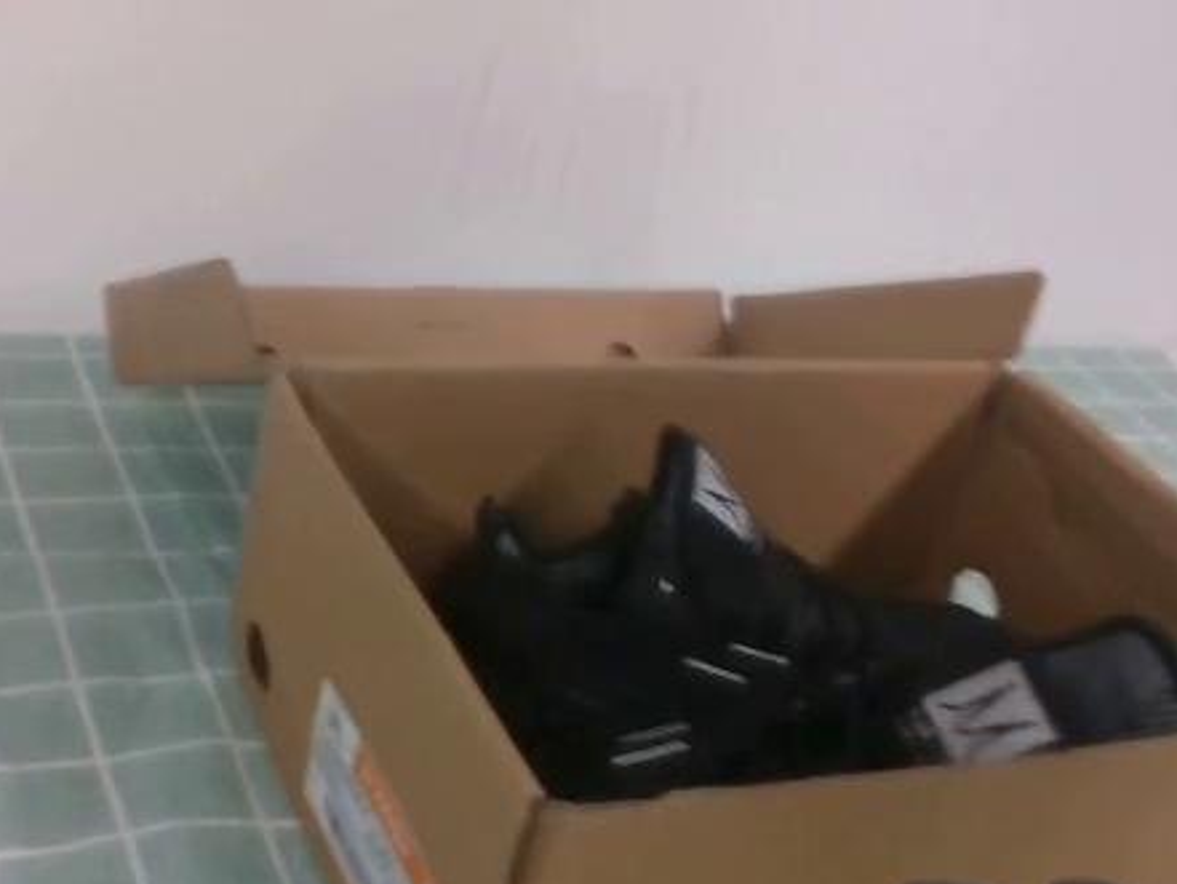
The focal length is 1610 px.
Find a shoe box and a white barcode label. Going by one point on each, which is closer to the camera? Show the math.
Shoe box: pixel (185, 321), depth ≈ 57.5 cm
White barcode label: pixel (380, 861), depth ≈ 46.0 cm
Compare the depths: 46.0 < 57.5
Closer to the camera: white barcode label
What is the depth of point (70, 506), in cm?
64.6
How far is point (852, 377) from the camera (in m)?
0.603
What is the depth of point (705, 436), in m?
0.588
